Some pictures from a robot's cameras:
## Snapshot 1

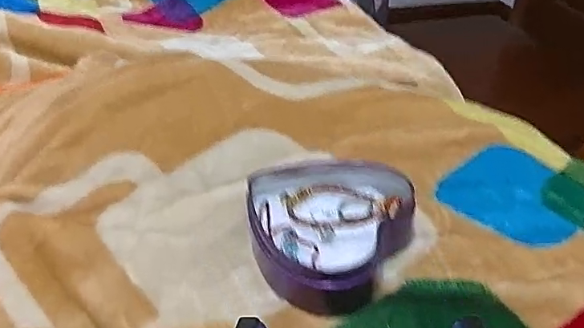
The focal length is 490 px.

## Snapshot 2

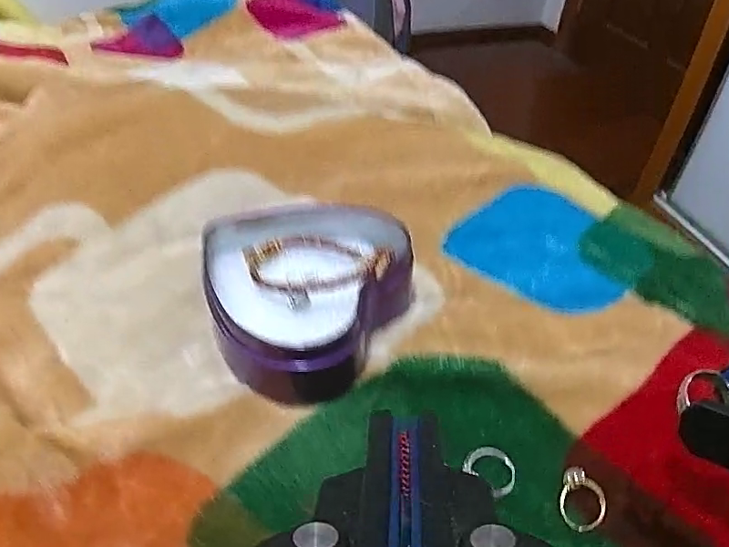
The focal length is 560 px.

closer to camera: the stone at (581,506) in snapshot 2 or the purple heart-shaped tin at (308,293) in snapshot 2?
stone

